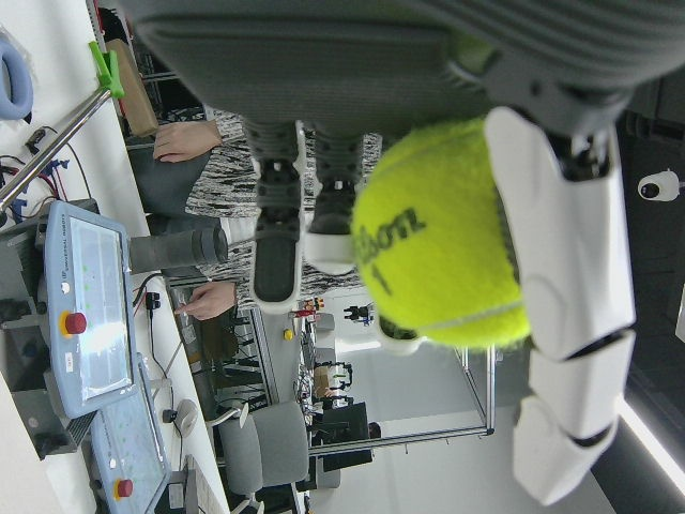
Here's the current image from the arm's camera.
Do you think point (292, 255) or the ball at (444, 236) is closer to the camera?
the ball at (444, 236)

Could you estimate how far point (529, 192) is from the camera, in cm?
around 7.5cm

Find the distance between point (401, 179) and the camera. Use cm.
around 10.5cm

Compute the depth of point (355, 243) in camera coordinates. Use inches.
around 4.9in

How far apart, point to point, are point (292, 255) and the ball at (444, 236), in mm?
around 92mm

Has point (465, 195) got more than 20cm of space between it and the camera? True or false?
false

